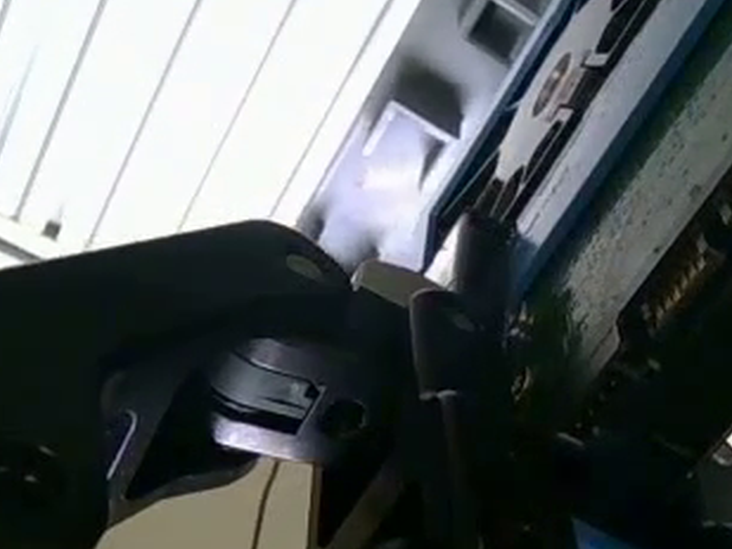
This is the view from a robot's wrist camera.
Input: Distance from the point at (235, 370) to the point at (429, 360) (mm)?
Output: 22
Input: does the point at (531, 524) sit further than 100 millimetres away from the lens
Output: No.
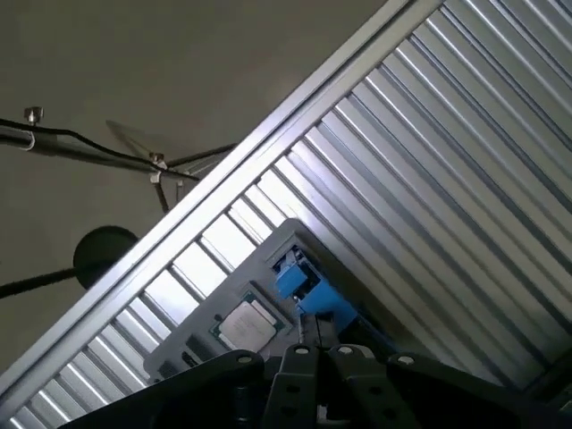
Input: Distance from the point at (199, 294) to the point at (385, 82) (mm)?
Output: 270
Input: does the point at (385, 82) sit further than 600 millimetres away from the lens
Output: No.
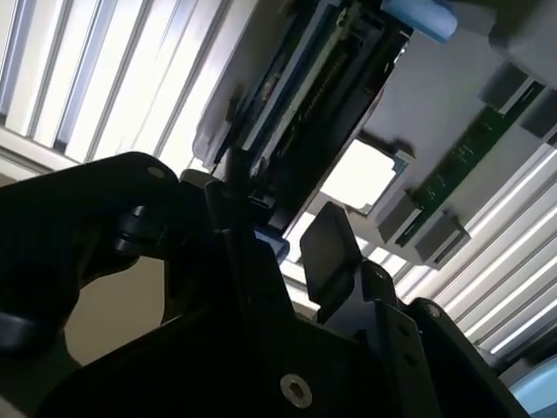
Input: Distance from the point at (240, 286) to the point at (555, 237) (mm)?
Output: 324
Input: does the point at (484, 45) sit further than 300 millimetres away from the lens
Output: No.
